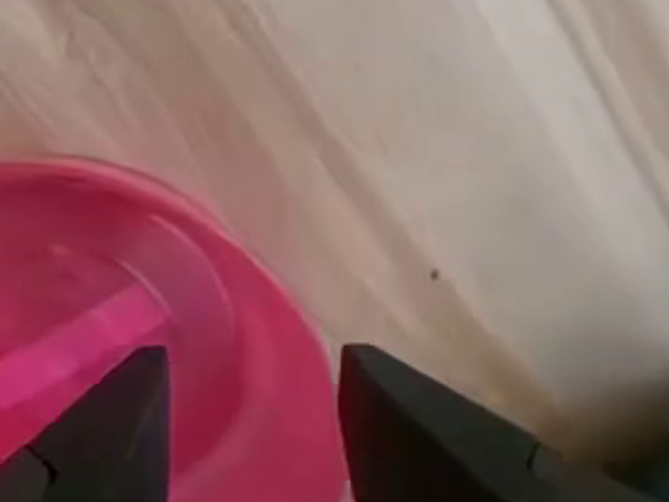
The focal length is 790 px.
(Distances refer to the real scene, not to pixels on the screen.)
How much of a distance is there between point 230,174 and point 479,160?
0.193ft

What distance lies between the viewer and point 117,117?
174 millimetres

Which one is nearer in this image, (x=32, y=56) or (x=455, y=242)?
(x=32, y=56)

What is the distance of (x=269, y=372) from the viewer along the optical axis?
0.20m

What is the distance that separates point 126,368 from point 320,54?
0.10 m

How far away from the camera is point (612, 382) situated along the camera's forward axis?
22.4cm

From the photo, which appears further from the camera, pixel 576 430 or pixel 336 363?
pixel 576 430

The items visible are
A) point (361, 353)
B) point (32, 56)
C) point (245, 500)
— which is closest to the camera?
point (361, 353)

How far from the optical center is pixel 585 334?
217 millimetres

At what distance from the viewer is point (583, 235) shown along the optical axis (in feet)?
0.68

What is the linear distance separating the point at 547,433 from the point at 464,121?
91mm

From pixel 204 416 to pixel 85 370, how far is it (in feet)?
0.11

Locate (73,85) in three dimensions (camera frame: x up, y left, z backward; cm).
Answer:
(3.7, 5.9, -17.0)

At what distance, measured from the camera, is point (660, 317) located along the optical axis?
0.22 m

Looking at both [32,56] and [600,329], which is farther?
[600,329]

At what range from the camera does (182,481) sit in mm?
209

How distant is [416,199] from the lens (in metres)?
0.20

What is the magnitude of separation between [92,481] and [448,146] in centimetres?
14.2

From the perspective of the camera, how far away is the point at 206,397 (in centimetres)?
20.2

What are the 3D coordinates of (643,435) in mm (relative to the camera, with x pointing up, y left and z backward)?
(-50, -82, -231)

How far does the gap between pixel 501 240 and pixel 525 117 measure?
31 mm

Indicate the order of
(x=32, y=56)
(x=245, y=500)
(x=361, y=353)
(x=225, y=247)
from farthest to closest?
(x=245, y=500) > (x=225, y=247) > (x=32, y=56) > (x=361, y=353)

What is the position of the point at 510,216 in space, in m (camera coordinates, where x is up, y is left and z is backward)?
(0.009, -0.041, -0.201)
